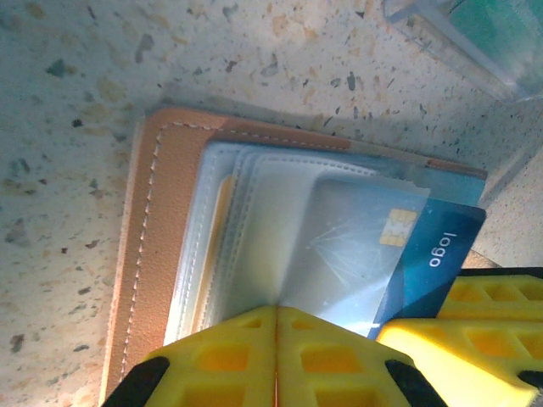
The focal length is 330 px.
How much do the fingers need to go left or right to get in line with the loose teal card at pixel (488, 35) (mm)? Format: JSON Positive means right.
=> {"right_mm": 61}
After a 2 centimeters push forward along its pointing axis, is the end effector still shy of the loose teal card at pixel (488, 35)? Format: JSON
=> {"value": true}
